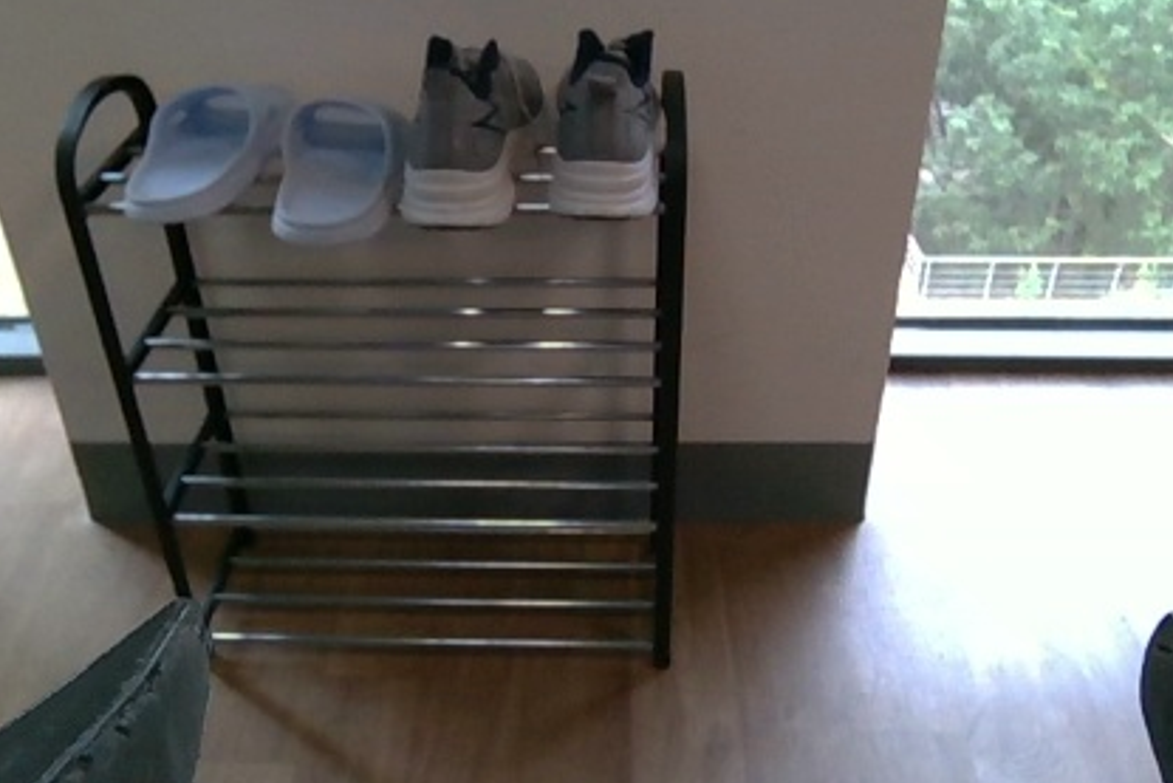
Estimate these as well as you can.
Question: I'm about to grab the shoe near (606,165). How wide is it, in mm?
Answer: Width-wise, the shoe near (606,165) comes in at 76 mm.

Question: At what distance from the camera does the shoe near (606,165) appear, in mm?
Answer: The shoe near (606,165) sits 857 mm from the camera.

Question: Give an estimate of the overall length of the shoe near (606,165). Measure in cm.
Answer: Lengthwise, the shoe near (606,165) comes in at around 13.0 cm.

